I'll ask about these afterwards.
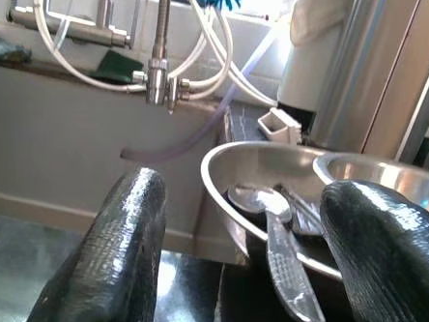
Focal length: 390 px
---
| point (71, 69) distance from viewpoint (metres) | 0.545 |
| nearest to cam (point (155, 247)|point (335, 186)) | point (155, 247) |
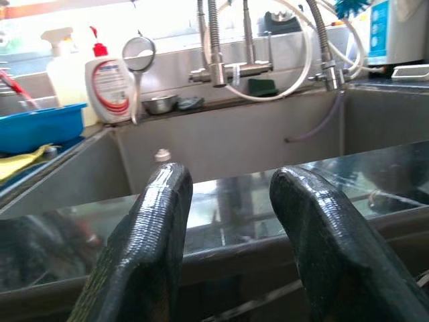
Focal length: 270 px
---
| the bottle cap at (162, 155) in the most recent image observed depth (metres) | 0.524 |
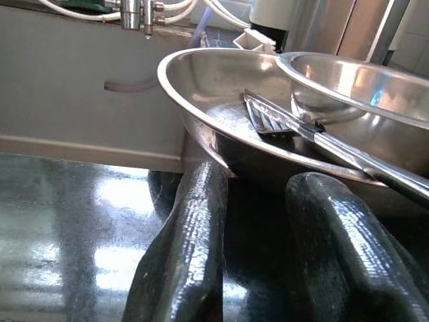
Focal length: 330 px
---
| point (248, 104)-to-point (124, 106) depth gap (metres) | 0.325 |
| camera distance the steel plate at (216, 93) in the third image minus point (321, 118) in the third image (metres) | 0.057 |
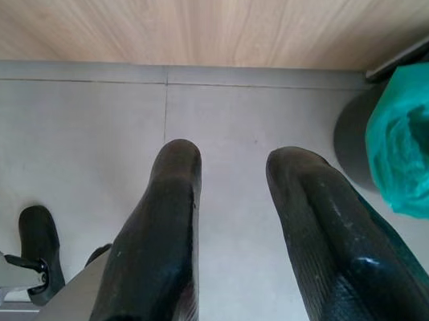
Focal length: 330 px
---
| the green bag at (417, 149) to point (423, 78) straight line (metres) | 0.097 |
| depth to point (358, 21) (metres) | 0.428 |
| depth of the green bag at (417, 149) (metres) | 0.404 |
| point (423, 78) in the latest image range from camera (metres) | 0.423 |
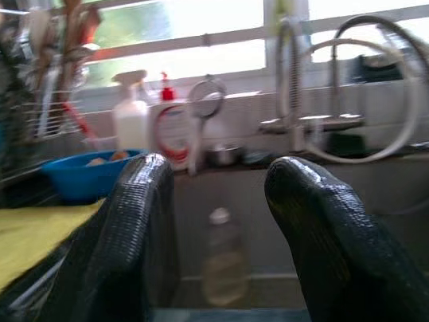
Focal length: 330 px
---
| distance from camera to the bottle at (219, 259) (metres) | 0.550 |
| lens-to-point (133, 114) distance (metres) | 0.618 |
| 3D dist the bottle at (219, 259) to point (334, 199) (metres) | 0.505 |
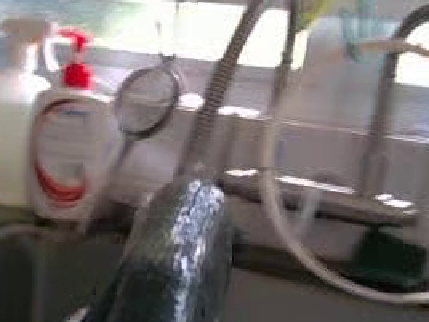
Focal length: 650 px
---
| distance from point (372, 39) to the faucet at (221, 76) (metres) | 0.171 |
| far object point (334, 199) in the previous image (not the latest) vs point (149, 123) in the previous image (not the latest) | point (149, 123) in the previous image (not the latest) |
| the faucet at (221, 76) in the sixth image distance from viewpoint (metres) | 0.450 |
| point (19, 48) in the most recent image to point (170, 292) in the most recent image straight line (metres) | 0.686 |
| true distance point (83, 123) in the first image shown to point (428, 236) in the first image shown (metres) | 0.570 |
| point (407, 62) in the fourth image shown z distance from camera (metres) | 0.545 |
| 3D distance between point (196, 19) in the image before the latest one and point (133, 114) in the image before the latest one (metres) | 0.256 |
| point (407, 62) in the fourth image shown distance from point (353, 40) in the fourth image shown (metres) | 0.122 |
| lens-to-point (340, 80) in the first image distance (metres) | 0.401 |
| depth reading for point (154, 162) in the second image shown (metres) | 0.595 |
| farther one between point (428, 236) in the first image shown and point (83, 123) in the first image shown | point (83, 123) in the first image shown |
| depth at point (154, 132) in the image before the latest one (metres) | 0.602 |
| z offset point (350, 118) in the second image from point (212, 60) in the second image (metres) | 0.171 |
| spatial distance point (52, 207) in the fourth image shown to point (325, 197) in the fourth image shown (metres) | 0.698 |
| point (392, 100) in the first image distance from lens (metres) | 0.383 |
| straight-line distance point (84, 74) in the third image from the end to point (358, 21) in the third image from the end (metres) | 0.529 |
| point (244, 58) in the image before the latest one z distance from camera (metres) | 0.672 |
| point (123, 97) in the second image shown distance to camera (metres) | 0.556 |
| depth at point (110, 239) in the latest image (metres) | 0.629 |
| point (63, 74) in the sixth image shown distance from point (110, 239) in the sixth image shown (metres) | 0.175 |
